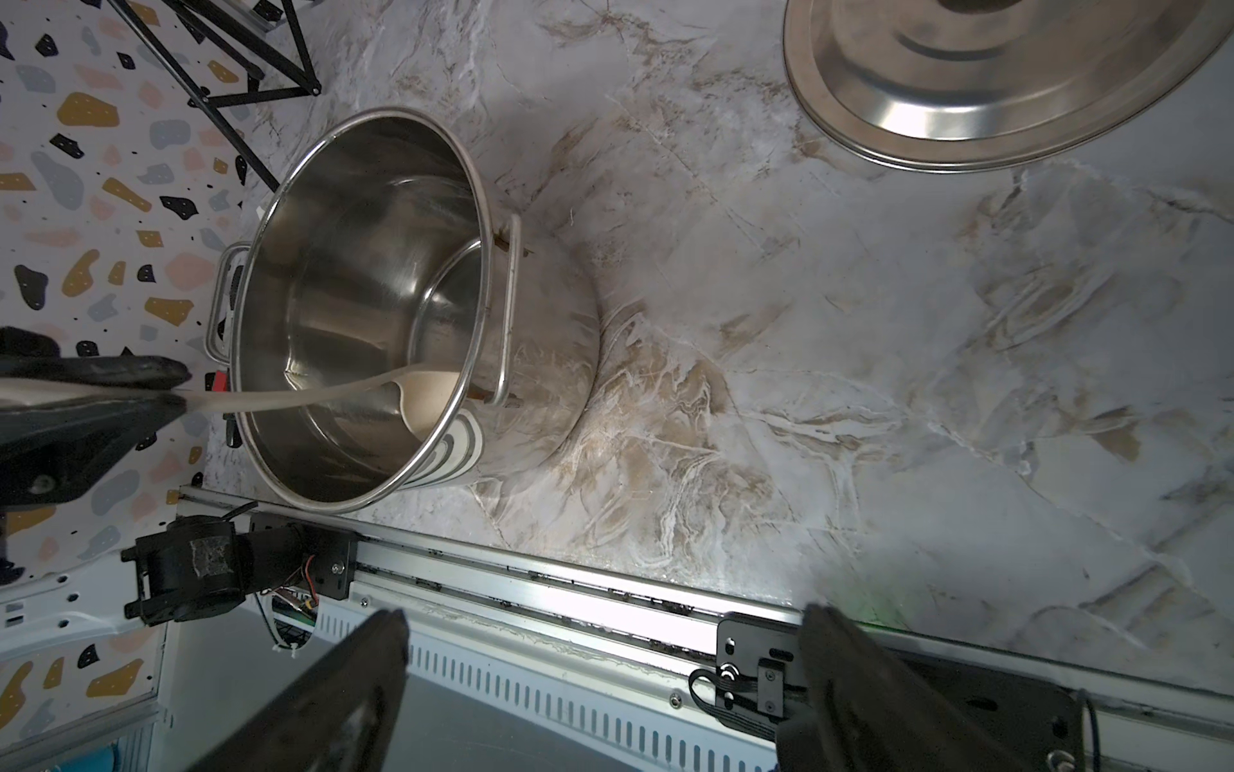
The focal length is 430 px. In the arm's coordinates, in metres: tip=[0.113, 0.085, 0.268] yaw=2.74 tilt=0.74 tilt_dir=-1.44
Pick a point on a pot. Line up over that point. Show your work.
Pot: at (346, 267)
Spot straight below the gripper: (753, 507)
Offset right in the image ≈ -0.351 m
Offset up in the image ≈ 0.199 m
Image right, in the arm's axes = (cos(yaw), sin(yaw)) = (cos(2.74), sin(2.74)) = (-0.920, 0.391)
Image up, in the arm's axes = (-sin(yaw), cos(yaw)) = (-0.391, -0.920)
Move = offset right × image right + offset up × image up = -0.351 × (-0.920, 0.391) + 0.199 × (-0.391, -0.920) = (0.245, -0.320) m
New position = tip + move = (0.113, 0.085) + (0.245, -0.320) = (0.358, -0.235) m
Length of the move = √(0.245² + (-0.320)²) = 0.403 m
Lined up already (within 0.02 m)? 0.403 ≥ 0.02, so no
